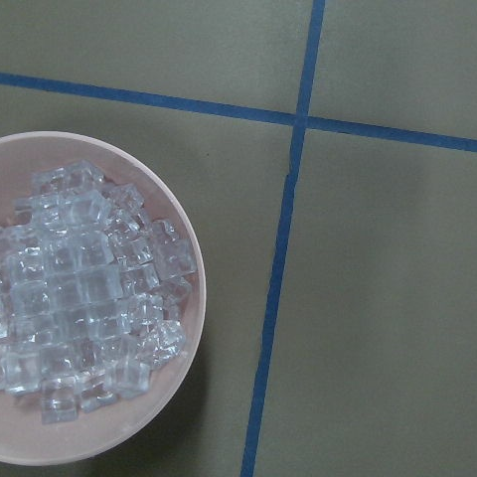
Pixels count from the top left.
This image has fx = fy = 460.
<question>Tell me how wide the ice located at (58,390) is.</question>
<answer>approx. 2.2 cm</answer>
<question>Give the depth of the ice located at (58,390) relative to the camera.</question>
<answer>approx. 31.9 cm</answer>
